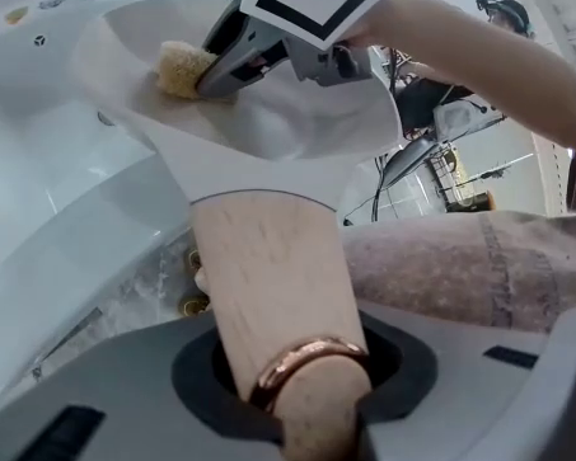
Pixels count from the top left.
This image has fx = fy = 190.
At what distance from the camera does the scrubber appear (cm)? -> 12.9 cm
Give me the depth of the point at (263,33). Measure in cm. -> 9.2 cm
What is the distance between the point at (218,64) and the point at (365,59), measured point to point (cm)? -> 14.2 cm
